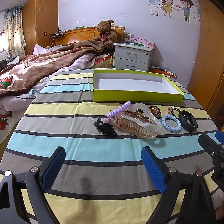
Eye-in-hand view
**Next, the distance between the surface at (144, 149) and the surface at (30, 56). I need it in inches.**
82.1 inches

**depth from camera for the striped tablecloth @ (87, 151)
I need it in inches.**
6.1 inches

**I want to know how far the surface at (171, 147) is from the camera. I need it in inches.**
6.7 inches

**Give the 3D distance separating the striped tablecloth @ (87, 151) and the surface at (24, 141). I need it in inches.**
5.2 inches

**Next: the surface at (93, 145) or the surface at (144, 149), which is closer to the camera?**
the surface at (144, 149)

